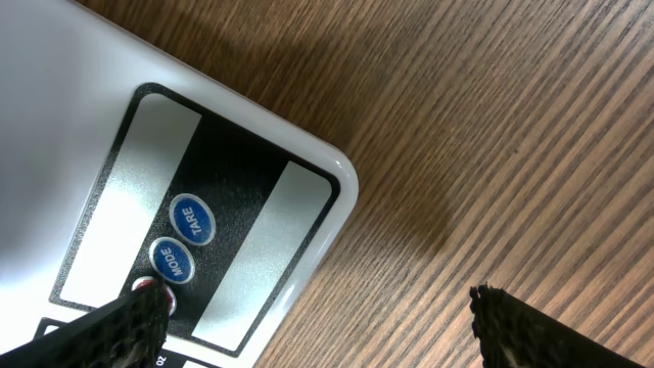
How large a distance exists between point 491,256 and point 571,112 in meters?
0.052

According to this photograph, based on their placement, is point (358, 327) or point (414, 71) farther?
point (358, 327)

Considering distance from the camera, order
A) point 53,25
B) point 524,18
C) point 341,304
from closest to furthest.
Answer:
1. point 53,25
2. point 524,18
3. point 341,304

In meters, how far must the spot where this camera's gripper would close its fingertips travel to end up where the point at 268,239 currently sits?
0.024

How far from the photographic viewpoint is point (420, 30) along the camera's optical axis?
3.73 inches

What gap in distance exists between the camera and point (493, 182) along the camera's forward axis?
0.108m

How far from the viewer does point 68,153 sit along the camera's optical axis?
0.261 ft

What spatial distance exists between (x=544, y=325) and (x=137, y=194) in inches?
3.95

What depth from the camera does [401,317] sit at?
0.396 ft

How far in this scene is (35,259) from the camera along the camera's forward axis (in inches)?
3.40

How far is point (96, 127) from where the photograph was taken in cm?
7.9

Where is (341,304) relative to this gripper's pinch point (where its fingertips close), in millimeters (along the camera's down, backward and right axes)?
(9, -23, 6)

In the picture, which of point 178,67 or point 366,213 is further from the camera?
point 366,213

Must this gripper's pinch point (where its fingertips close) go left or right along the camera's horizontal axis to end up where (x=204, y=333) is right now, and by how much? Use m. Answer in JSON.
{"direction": "left", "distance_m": 0.037}

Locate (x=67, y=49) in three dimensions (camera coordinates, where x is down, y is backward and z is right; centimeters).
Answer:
(-3.0, -7.4, -5.8)

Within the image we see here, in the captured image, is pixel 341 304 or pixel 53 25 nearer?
pixel 53 25

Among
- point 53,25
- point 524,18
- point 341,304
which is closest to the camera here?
point 53,25

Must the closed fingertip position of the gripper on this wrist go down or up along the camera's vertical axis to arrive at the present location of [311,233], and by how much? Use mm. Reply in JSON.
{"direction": "up", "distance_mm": 20}

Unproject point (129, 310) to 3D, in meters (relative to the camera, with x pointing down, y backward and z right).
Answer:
(0.030, -0.078, -0.047)

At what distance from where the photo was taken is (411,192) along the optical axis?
10.8 centimetres

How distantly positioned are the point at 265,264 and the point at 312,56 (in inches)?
2.42

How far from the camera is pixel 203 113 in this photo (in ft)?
0.263

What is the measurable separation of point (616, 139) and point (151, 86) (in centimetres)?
13.7

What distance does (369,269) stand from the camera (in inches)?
4.53

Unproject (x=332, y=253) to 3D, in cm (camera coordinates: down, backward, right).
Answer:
(2.3, -11.3, 0.2)

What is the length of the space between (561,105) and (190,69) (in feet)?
0.354

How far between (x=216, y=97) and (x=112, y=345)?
61 millimetres
